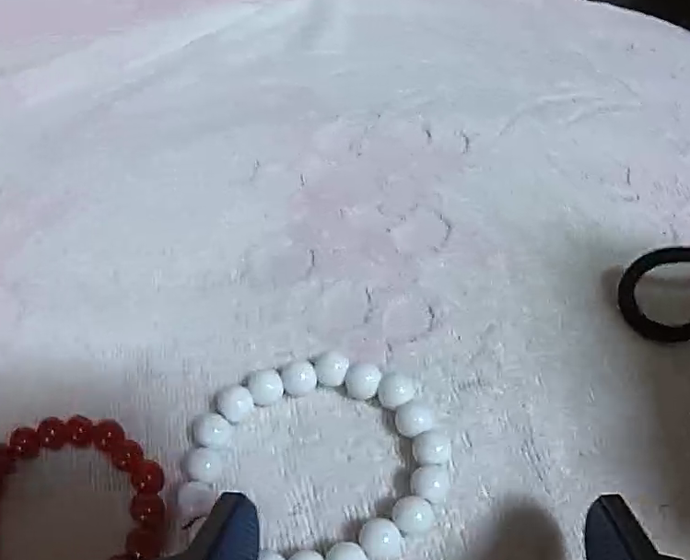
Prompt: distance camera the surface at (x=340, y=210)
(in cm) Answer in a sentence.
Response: Looking through the camera, the surface at (x=340, y=210) is about 20.6 cm away.

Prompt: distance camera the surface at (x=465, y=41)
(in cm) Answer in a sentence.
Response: Looking through the camera, the surface at (x=465, y=41) is about 36.1 cm away.

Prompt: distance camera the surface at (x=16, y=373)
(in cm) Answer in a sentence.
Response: Looking through the camera, the surface at (x=16, y=373) is about 15.2 cm away.

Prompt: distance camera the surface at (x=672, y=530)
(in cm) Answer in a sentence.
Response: Looking through the camera, the surface at (x=672, y=530) is about 11.9 cm away.

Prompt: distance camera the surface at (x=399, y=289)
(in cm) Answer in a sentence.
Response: Looking through the camera, the surface at (x=399, y=289) is about 17.8 cm away.

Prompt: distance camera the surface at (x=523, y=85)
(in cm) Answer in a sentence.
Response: Looking through the camera, the surface at (x=523, y=85) is about 30.8 cm away.

